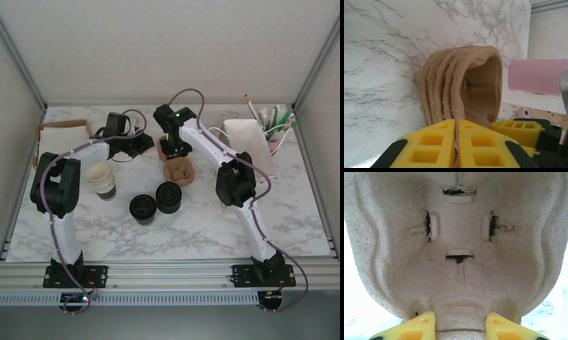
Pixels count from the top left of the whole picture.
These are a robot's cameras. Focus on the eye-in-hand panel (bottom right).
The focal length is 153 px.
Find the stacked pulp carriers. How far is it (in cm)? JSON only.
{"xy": [459, 225], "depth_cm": 11.1}
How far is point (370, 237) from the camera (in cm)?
7.0
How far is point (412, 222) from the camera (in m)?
0.09
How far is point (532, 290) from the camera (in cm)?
8.5
